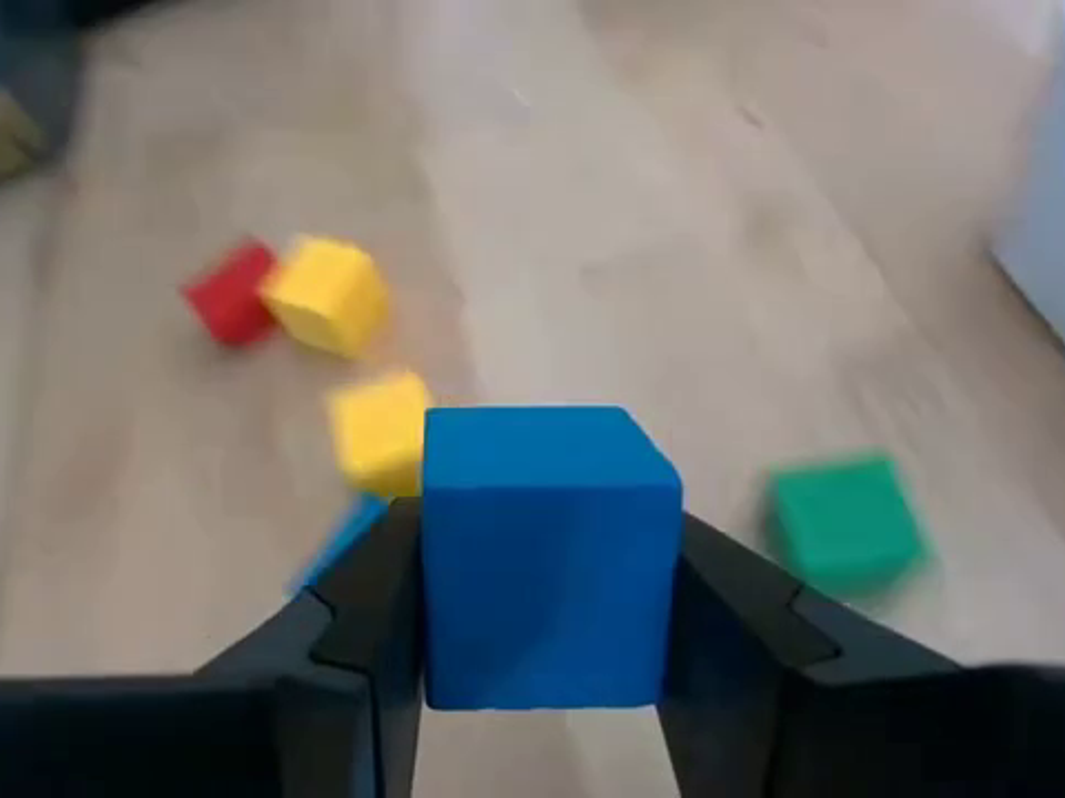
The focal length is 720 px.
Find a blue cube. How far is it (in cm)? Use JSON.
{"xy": [546, 553], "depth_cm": 8.0}
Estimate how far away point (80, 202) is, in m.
0.366
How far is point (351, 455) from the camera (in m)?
0.218
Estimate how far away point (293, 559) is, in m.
0.238
